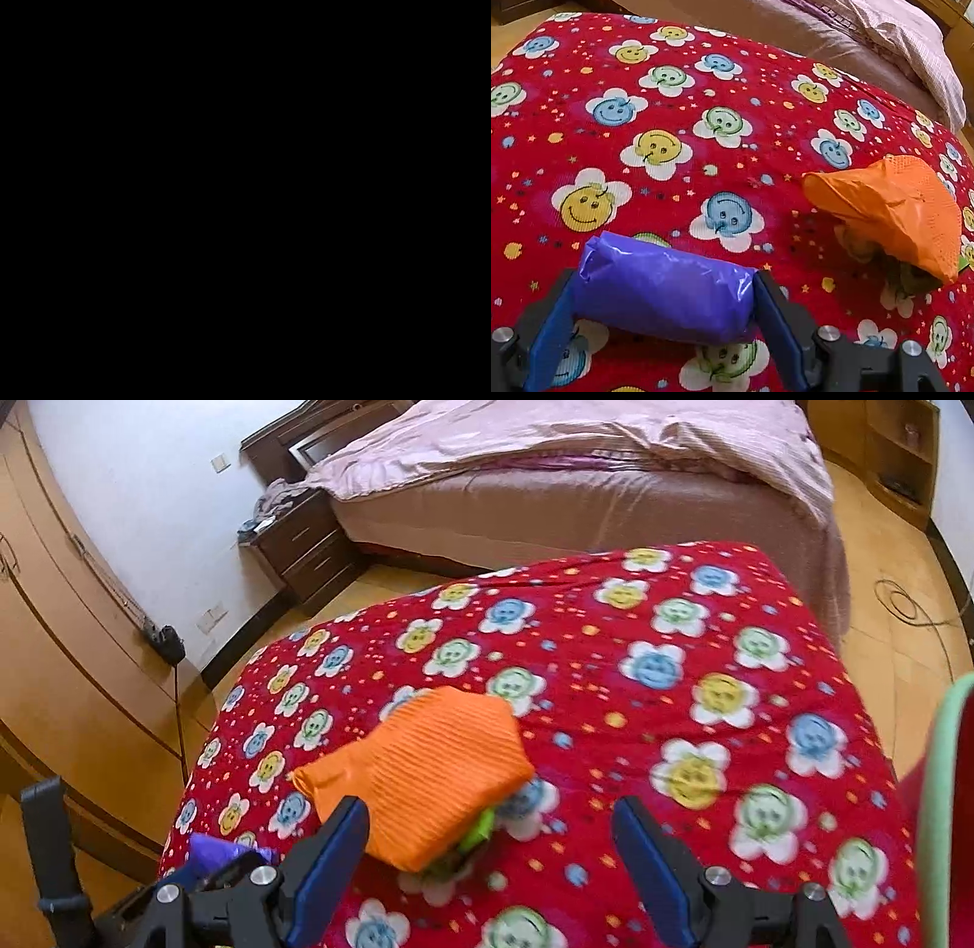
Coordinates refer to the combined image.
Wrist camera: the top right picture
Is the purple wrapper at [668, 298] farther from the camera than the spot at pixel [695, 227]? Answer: no
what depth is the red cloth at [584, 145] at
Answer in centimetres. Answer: 15.9 cm
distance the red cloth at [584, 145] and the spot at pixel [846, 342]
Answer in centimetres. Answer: 16.1 cm
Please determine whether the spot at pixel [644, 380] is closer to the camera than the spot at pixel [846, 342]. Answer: no
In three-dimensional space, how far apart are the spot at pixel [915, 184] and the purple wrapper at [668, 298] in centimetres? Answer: 15.6 cm
